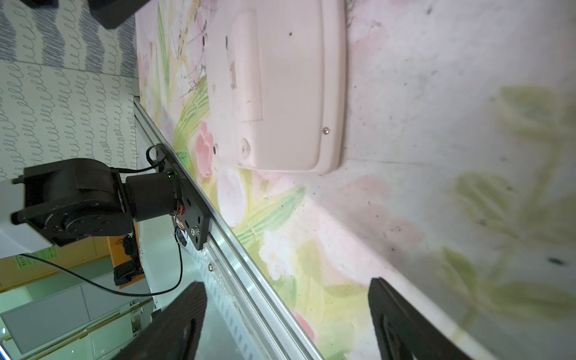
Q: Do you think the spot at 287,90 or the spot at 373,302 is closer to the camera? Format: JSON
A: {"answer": "spot at 373,302"}
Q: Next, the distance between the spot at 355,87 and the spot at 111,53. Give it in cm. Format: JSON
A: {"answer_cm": 55.1}
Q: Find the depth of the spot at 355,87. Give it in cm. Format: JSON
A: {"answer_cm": 11.0}
